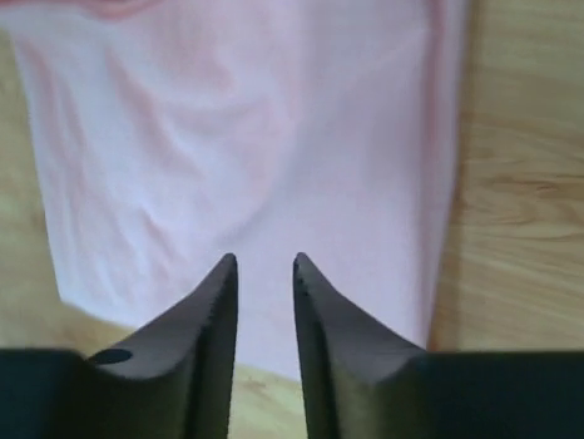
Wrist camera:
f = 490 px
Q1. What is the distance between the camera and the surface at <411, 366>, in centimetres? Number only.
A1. 3.8

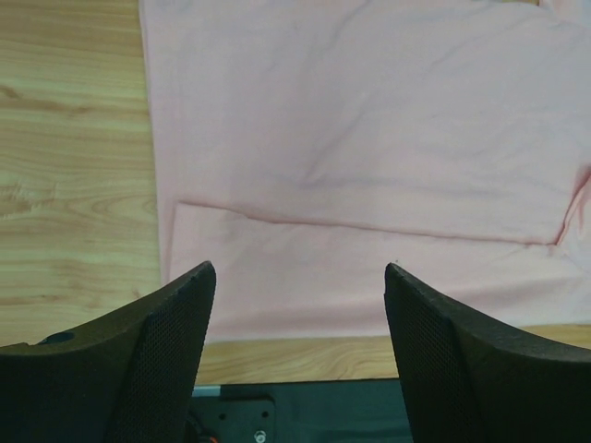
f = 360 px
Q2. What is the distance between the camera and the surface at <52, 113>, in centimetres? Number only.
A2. 30.2

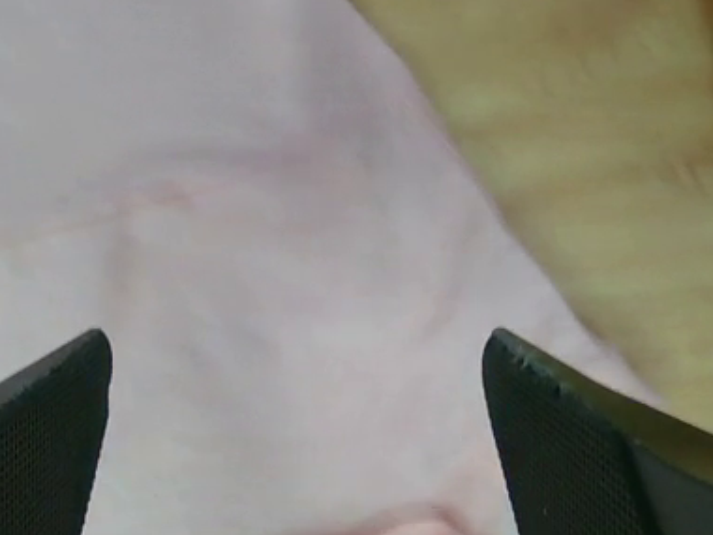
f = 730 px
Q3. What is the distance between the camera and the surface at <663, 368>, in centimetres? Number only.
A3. 28.4

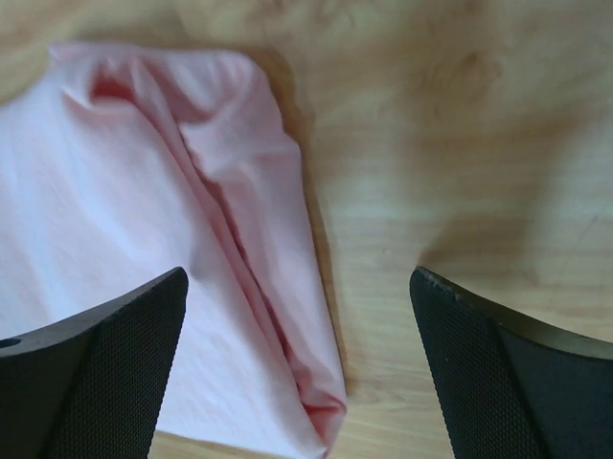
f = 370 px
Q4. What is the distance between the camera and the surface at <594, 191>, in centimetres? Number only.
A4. 11.3

